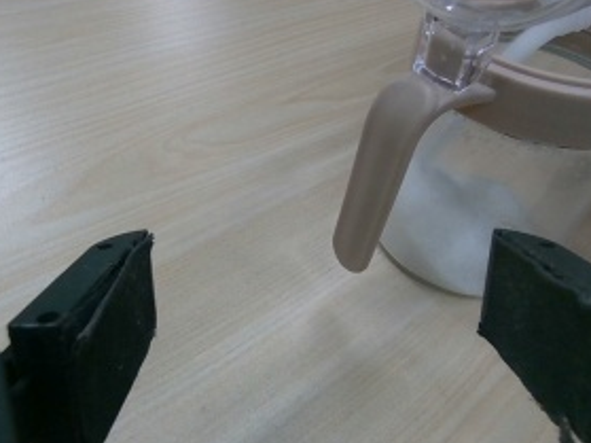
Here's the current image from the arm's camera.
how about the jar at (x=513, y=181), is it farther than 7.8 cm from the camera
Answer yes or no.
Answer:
yes
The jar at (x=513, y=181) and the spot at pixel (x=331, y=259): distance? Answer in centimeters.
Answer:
I'd say 7.9 cm.
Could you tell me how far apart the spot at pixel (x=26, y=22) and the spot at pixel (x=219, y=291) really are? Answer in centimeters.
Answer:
The distance is about 28.7 cm.
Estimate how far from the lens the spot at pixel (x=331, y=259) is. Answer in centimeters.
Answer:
Estimated at 19.8 cm.
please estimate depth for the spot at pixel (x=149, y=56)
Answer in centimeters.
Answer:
Maybe 31.1 cm.
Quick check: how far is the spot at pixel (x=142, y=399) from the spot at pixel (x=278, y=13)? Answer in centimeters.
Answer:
roughly 33.6 cm
